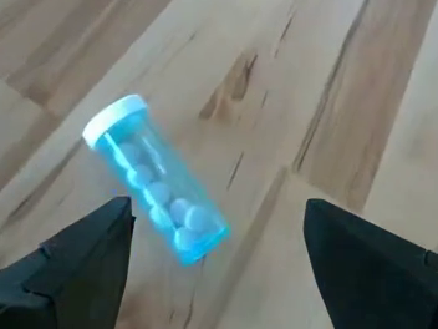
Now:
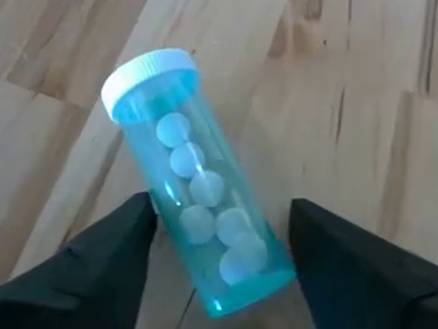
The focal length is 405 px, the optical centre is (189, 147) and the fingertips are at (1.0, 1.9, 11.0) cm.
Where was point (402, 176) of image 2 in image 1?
[264, 221]
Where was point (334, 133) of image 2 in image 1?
[227, 182]
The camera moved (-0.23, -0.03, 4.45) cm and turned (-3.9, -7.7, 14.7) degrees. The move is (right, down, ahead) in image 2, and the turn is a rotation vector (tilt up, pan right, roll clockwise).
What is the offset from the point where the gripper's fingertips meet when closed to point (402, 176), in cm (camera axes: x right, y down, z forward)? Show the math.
In image 1: (264, 221)
Lens distortion: small
With the camera's turn undone = (264, 221) rotated by (3.9, 7.7, -14.7) degrees = (334, 166)
Disparity in x = 334 − 402 = -68 px
Pixels from centre = 334 − 189 = 145 px
Depth = (focal length × move right − pixels from centre × move ahead) ÷ disparity = (405 × (-0.23) − 145 × 4.45) ÷ (-68) = (-93.15 − 645.25) ÷ (-68) = -738.4 ÷ (-68) = 10.9 cm
Right of the camera = (x − centre x) × depth ÷ focal length = (402 − 189) × 10.9 ÷ 405 = 5.7 cm
Down from the camera = (y − centre y) × depth ÷ focal length = (176 − 147) × 10.9 ÷ 405 = 0.8 cm
From the fingertips = (right, down, depth) − fingertips = (5.7, 0.8, 10.9) − (1.0, 1.9, 11.0) = (4.7, -1.1, -0.1) cm
Is that point where the fingertips would close? maybe
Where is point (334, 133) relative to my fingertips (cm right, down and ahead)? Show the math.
In image 1: (227, 182)
Lens distortion: small
With the camera's turn undone = (227, 182) rotated by (3.9, 7.7, -14.7) degrees = (287, 137)
Disparity in x = 287 − 334 = -47 px
Pixels from centre = 287 − 189 = 98 px
Depth = (focal length × move right − pixels from centre × move ahead) ÷ disparity = (405 × (-0.23) − 98 × 4.45) ÷ (-47) = (-93.15 − 436.1) ÷ (-47) = -529.25 ÷ (-47) = 11.3 cm
Right of the camera = (x − centre x) × depth ÷ focal length = (334 − 189) × 11.3 ÷ 405 = 4.0 cm
Down from the camera = (y − centre y) × depth ÷ focal length = (133 − 147) × 11.3 ÷ 405 = -0.4 cm
From the fingertips = (right, down, depth) − fingertips = (4.0, -0.4, 11.3) − (1.0, 1.9, 11.0) = (3.0, -2.3, 0.3) cm
Is that point where the fingertips would close? no
